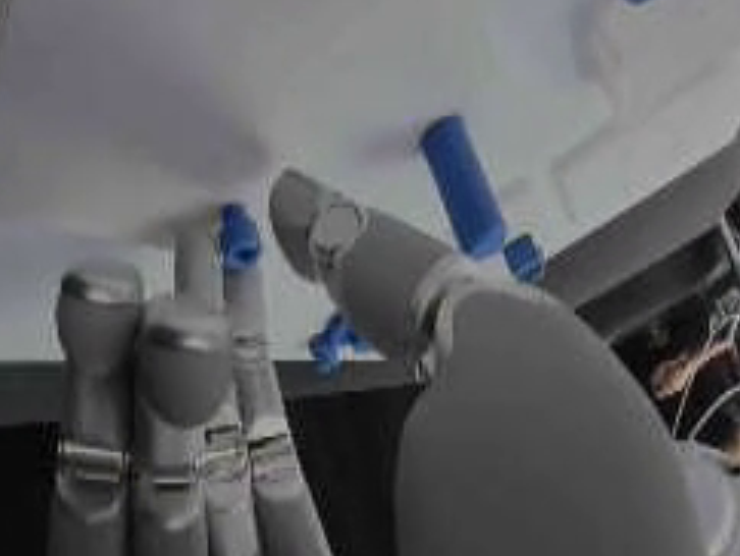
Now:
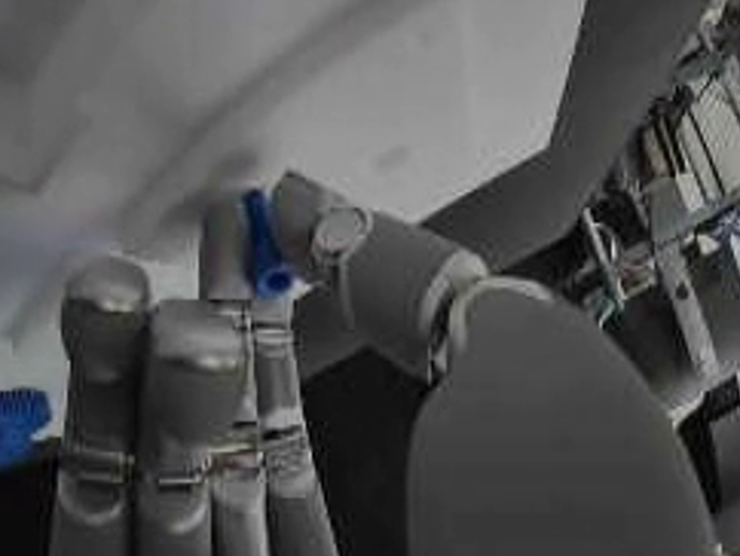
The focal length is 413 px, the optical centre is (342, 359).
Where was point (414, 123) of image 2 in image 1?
[686, 129]
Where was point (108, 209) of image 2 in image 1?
[566, 152]
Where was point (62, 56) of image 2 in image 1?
[621, 73]
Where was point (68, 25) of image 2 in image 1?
[630, 62]
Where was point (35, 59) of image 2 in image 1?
[616, 71]
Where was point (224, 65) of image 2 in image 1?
[648, 92]
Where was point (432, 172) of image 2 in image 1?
[675, 160]
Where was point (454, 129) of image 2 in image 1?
[696, 134]
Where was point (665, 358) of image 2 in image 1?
out of view
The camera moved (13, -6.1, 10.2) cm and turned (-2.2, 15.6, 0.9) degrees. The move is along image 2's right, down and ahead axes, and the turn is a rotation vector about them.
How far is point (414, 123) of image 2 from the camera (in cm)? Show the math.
Same point in image 1: (686, 129)
Lens distortion: too large to triangulate
Depth ≈ 13.3 cm
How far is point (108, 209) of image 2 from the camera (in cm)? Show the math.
Same point in image 1: (566, 152)
Lens distortion: too large to triangulate
Depth ≈ 10.6 cm
